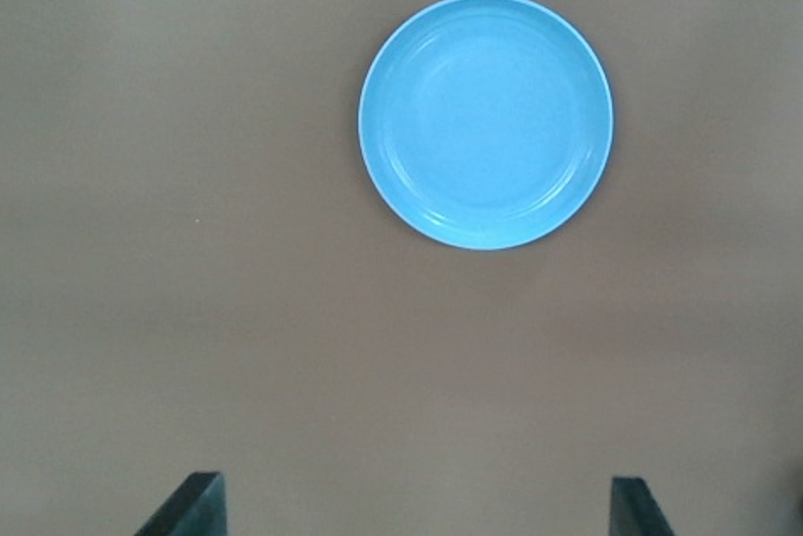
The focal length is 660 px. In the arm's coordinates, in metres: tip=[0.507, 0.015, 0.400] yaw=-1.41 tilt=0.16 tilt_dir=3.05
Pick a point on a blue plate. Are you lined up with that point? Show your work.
Blue plate: at (487, 103)
Spot straight below the gripper: (468, 196)
Gap right in the picture ≈ 0.015 m
Gap up in the picture ≈ 0.077 m
Picture right, in the arm's axes = (cos(yaw), sin(yaw)) = (cos(-1.41), sin(-1.41)) = (0.160, -0.987)
Picture up, in the arm's axes = (-sin(yaw), cos(yaw)) = (0.987, 0.160)
Move = gap right × picture right + gap up × picture up = 0.015 × (0.160, -0.987) + 0.077 × (0.987, 0.160) = (0.078, -0.002) m
New position = tip + move = (0.507, 0.015) + (0.078, -0.002) = (0.585, 0.013) m
Length of the move = √(0.078² + (-0.002)²) = 0.078 m
Lined up (within 0.02 m)? 0.078 ≥ 0.02, so no
